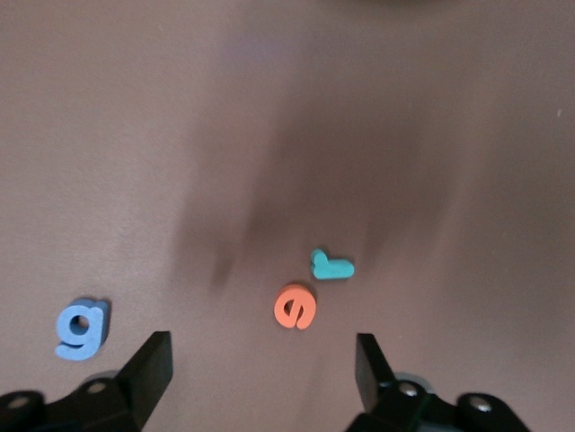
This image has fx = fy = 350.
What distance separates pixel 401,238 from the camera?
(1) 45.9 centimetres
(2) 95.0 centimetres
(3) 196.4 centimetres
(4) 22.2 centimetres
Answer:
4
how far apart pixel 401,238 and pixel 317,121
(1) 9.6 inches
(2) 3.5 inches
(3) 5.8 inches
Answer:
2
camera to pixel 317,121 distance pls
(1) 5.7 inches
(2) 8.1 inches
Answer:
2
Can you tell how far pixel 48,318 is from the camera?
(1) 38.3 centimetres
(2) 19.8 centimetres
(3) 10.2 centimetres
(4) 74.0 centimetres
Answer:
2
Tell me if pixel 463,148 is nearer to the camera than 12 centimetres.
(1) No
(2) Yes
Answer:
1
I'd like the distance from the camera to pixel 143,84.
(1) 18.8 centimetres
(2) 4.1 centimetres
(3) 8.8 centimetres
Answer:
1
